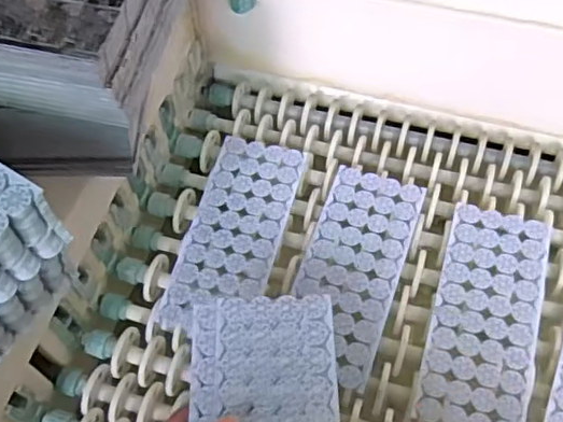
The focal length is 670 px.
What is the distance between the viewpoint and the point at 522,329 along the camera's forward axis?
535 mm

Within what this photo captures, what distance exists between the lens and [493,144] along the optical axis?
2.159 feet

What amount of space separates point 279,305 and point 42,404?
221mm

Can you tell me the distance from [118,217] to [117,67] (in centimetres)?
19.8

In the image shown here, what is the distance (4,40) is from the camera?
396 mm

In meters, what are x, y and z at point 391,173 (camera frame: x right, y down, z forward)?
(0.103, -0.035, 0.632)

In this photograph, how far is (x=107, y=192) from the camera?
0.553 metres

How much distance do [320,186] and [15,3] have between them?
32.0 centimetres

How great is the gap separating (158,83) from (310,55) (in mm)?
145

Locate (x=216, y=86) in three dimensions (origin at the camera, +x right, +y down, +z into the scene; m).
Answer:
(-0.068, -0.130, 0.701)

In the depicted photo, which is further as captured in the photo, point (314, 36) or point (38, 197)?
point (314, 36)

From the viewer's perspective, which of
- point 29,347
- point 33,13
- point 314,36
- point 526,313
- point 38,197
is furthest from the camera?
point 314,36

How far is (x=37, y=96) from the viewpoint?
433 mm

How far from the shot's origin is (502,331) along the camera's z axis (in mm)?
535

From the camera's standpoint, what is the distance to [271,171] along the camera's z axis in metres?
0.626

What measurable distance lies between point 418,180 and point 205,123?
221 millimetres

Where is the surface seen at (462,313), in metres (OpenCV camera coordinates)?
(0.145, 0.082, 0.543)

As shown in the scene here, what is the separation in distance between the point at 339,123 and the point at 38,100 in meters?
0.316

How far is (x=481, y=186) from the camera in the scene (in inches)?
24.60

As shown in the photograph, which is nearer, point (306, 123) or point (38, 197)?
point (38, 197)

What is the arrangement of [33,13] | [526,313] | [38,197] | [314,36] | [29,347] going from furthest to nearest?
[314,36], [526,313], [29,347], [33,13], [38,197]

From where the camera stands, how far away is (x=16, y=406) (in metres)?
0.491

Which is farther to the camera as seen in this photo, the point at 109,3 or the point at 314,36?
the point at 314,36
